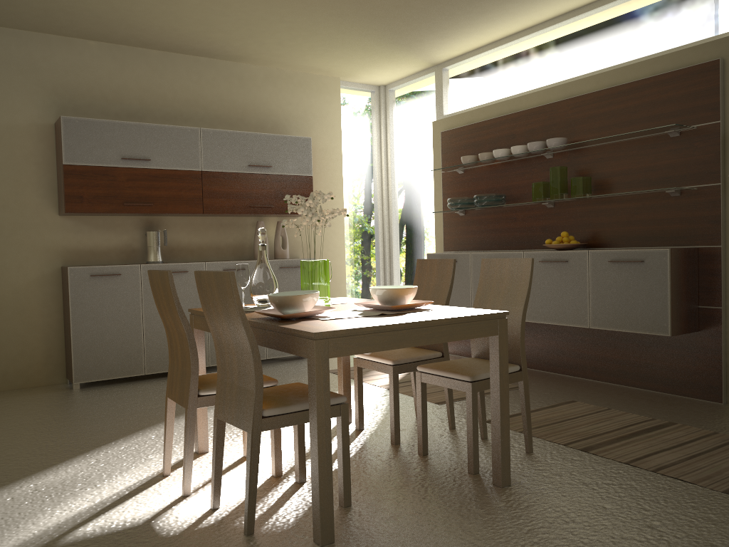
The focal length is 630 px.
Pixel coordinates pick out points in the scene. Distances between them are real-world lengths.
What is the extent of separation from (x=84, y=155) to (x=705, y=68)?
4.70 metres

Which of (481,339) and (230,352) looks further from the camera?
(481,339)

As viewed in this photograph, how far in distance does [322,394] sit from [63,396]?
3.51 m

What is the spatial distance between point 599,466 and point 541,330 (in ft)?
7.91

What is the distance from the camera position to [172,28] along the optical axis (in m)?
5.33

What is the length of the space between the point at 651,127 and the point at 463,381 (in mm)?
2651

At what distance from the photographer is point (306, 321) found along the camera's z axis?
2.65 metres

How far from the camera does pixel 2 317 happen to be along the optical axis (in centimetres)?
521

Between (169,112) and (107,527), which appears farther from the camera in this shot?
(169,112)

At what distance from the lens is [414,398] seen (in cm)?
403

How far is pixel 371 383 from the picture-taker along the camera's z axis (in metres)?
5.11

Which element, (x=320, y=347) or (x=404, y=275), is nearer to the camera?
(x=320, y=347)

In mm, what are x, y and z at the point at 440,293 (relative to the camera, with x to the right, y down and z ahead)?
(454, 117, 3782)

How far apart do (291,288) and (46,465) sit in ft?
10.6

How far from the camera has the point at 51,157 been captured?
17.7 ft

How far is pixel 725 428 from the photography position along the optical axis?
3.63 m

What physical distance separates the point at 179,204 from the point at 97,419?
2150 millimetres

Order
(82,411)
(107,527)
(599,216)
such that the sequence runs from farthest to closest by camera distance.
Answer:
(599,216) → (82,411) → (107,527)

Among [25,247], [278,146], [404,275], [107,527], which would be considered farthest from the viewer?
[404,275]

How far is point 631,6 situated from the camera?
15.6 feet

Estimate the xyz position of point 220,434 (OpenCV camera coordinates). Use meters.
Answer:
(-0.61, 0.69, 2.69)

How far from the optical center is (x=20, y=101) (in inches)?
207

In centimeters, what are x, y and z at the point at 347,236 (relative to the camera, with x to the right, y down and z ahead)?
(-20, -42, 719)
